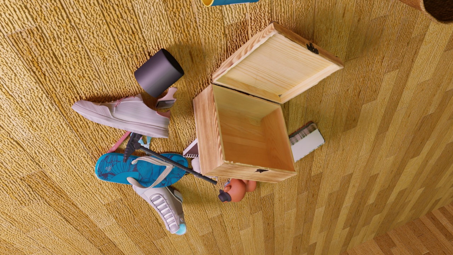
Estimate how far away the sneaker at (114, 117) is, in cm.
80.1
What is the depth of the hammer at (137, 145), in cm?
96.2
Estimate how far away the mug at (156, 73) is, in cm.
77.5
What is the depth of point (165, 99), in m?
0.812
